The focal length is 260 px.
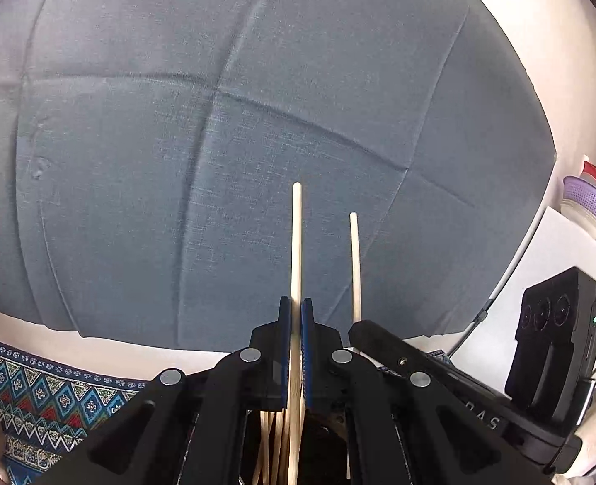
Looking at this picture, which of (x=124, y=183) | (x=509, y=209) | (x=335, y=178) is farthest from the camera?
(x=509, y=209)

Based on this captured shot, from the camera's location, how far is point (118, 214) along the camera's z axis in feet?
0.599

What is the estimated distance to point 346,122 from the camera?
20.7 centimetres

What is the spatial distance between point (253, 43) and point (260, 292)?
0.246 meters

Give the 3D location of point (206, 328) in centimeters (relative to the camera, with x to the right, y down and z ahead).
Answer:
(-11.3, 10.6, 28.9)

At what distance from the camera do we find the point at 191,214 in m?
0.207

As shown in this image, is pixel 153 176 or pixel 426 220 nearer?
pixel 153 176

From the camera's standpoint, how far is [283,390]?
0.067m

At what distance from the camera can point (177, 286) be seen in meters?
0.242

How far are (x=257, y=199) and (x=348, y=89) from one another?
0.128 m

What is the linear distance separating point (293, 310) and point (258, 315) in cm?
19.9

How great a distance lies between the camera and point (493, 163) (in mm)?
307

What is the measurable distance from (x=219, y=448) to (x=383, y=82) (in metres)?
0.267

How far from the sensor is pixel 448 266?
0.392m

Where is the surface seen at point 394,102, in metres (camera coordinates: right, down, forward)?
(0.095, -0.136, 0.210)

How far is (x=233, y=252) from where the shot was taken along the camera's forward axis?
0.242 m

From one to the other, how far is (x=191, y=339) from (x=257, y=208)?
19.8cm

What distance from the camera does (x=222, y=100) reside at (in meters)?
0.166

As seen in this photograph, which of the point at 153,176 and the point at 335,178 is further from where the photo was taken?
the point at 335,178

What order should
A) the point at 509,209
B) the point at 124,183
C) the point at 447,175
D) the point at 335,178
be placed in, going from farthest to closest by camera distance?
the point at 509,209
the point at 447,175
the point at 335,178
the point at 124,183

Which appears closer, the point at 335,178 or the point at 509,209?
the point at 335,178

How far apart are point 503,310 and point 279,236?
2.585ft

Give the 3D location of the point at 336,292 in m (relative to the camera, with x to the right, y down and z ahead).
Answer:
(0.050, 0.064, 0.322)
